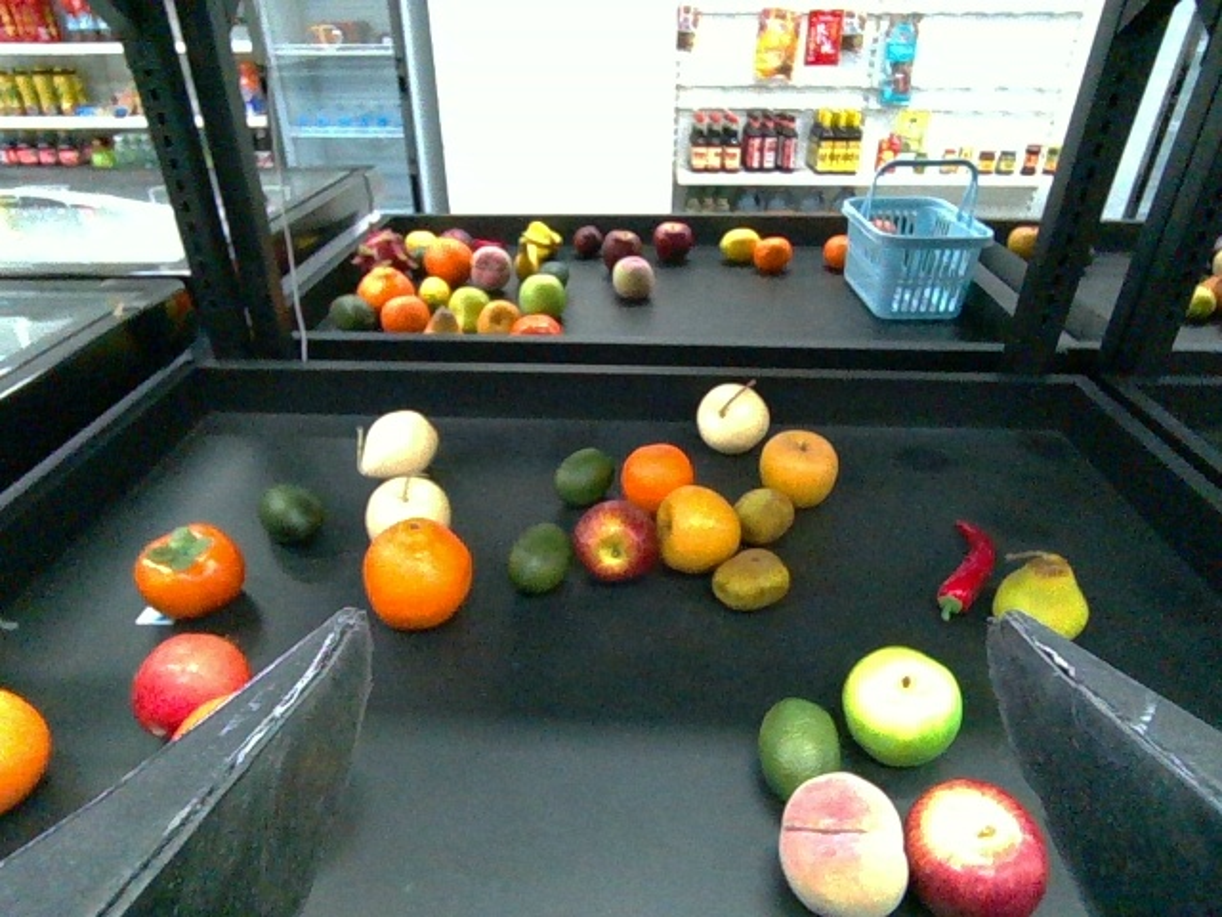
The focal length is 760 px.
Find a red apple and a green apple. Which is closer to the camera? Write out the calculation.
Red apple: pixel (615, 541), depth ≈ 71.4 cm
Green apple: pixel (902, 705), depth ≈ 54.0 cm
Comparison: 54.0 < 71.4
Answer: green apple
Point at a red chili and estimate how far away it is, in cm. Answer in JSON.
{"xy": [969, 566], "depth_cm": 73.1}
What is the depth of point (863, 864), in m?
0.435
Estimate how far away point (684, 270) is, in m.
1.703
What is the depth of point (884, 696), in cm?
54.7
